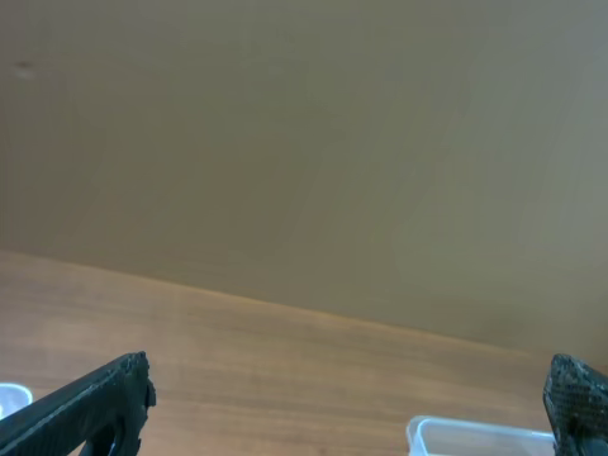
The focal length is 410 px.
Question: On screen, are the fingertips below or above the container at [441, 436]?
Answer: Above

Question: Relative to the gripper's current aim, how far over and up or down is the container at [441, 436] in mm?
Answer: Right: 71 millimetres; down: 215 millimetres

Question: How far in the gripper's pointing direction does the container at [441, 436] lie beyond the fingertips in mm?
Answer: 146 millimetres

